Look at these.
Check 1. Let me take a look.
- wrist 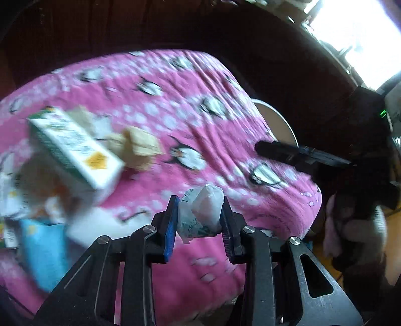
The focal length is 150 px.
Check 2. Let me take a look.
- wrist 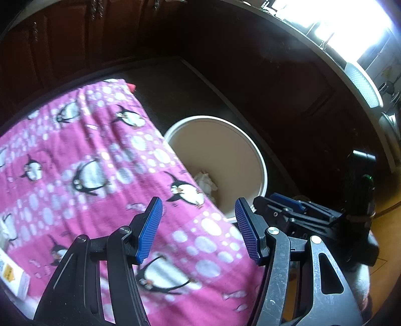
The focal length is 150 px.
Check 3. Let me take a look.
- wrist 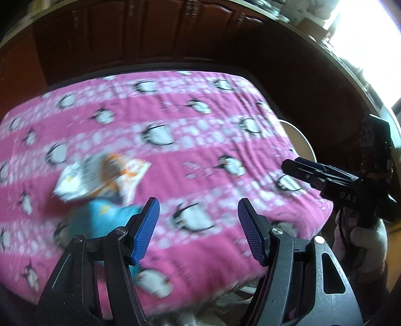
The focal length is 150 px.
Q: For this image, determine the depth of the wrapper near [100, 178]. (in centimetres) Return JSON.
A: {"result_cm": 17.4}
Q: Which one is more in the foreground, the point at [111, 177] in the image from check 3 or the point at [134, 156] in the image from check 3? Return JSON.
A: {"result": "point at [111, 177] in the image from check 3"}
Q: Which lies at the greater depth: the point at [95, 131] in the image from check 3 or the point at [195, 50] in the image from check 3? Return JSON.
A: {"result": "point at [195, 50] in the image from check 3"}
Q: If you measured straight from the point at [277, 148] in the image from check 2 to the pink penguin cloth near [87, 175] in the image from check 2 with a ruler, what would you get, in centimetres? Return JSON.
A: {"result_cm": 109.3}
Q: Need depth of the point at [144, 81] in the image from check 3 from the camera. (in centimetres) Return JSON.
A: {"result_cm": 30.3}
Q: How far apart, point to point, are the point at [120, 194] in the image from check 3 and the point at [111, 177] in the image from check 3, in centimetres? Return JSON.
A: {"result_cm": 3.3}
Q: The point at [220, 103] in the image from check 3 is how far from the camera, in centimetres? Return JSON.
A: {"result_cm": 32.8}
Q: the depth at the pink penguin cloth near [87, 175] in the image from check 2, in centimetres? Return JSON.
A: {"result_cm": 16.3}
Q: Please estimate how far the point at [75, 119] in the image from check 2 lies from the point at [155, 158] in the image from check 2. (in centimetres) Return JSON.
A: {"result_cm": 16.0}
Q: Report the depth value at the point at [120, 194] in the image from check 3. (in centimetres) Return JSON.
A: {"result_cm": 15.6}
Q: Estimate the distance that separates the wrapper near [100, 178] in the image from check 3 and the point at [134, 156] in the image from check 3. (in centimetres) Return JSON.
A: {"result_cm": 6.8}
